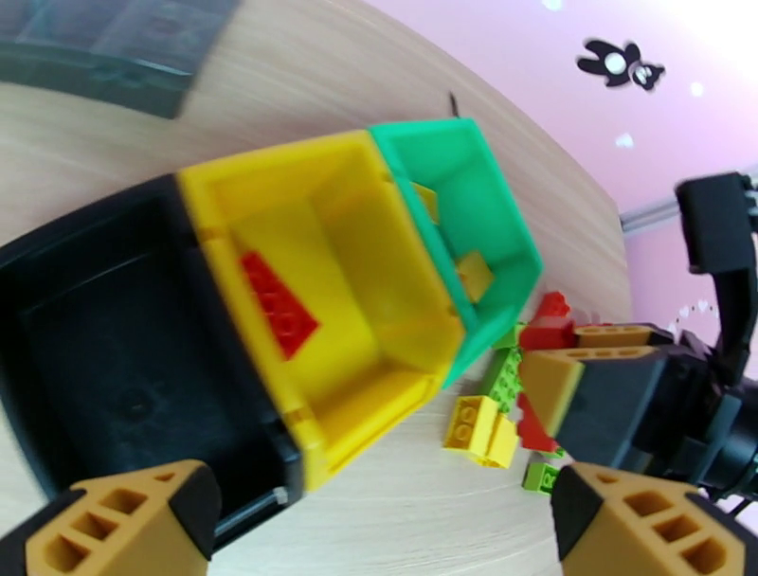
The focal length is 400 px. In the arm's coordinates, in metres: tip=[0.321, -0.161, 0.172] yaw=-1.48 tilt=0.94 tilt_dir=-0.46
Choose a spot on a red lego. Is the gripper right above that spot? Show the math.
Red lego: at (290, 322)
Going straight down, the gripper lands at: (263, 449)
Offset right in the picture ≈ 0.030 m
Offset up in the picture ≈ 0.071 m
Picture right, in the arm's axes = (cos(yaw), sin(yaw)) = (cos(-1.48), sin(-1.48)) = (0.091, -0.996)
Picture up, in the arm's axes = (-sin(yaw), cos(yaw)) = (0.996, 0.091)
Move = offset right × picture right + offset up × picture up = 0.030 × (0.091, -0.996) + 0.071 × (0.996, 0.091) = (0.073, -0.023) m
Target = tip + move = (0.321, -0.161) + (0.073, -0.023) = (0.394, -0.184) m
Distance to move = √(0.073² + (-0.023)²) = 0.077 m
Lined up (within 0.02 m)? 0.077 ≥ 0.02, so no
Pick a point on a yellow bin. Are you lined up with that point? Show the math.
Yellow bin: at (316, 207)
Going straight down, the gripper lands at: (263, 449)
Offset right in the picture ≈ 0.049 m
Offset up in the picture ≈ 0.160 m
Picture right, in the arm's axes = (cos(yaw), sin(yaw)) = (cos(-1.48), sin(-1.48)) = (0.091, -0.996)
Picture up, in the arm's axes = (-sin(yaw), cos(yaw)) = (0.996, 0.091)
Move = offset right × picture right + offset up × picture up = 0.049 × (0.091, -0.996) + 0.160 × (0.996, 0.091) = (0.164, -0.034) m
Target = tip + move = (0.321, -0.161) + (0.164, -0.034) = (0.485, -0.195) m
Distance to move = √(0.164² + (-0.034)²) = 0.167 m
Lined up (within 0.02 m)? 0.167 ≥ 0.02, so no
